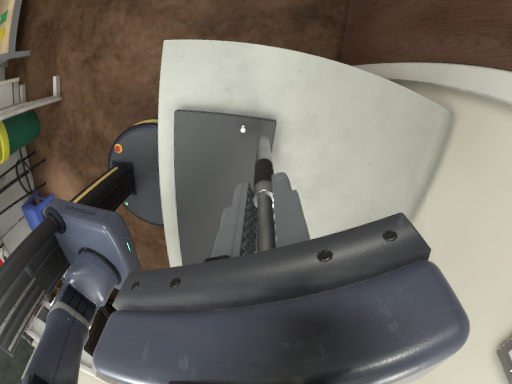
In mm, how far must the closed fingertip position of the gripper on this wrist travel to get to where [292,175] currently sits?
202

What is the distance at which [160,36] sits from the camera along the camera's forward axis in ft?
2.832

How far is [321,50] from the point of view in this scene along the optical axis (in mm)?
899

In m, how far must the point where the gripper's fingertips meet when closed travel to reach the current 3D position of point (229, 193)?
0.201

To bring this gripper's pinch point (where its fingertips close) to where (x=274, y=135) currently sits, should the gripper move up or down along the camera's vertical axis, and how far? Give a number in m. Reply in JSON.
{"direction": "up", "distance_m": 0.083}

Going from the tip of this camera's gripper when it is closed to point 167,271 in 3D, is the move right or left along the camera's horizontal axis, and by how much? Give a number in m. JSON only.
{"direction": "left", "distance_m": 0.039}

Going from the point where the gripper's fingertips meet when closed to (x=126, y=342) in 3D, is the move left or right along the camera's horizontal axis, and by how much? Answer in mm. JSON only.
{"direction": "left", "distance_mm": 46}

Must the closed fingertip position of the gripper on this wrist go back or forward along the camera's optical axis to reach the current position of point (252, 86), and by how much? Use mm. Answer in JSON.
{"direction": "forward", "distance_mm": 127}

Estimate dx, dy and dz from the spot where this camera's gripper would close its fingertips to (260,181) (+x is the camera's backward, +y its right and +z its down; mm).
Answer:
(2, -3, -6)

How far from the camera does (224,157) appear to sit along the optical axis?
320 millimetres

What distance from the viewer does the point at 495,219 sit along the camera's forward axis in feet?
0.590

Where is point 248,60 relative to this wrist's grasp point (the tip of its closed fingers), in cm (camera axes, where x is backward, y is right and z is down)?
(-10.8, -1.6, -18.1)

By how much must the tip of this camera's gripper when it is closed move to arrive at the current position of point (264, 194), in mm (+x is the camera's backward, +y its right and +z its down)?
(14, 0, 3)

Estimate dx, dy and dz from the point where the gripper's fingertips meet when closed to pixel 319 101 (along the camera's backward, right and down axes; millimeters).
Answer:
(-134, 87, -131)

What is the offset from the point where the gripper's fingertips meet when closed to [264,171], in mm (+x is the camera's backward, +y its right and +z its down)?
(-11, 1, -14)

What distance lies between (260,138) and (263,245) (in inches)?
7.19

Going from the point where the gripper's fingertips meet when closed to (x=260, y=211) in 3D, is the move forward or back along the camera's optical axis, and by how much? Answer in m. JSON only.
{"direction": "back", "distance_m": 0.029}

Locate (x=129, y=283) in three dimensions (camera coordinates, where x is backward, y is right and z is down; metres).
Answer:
(-0.073, -0.052, 0.037)
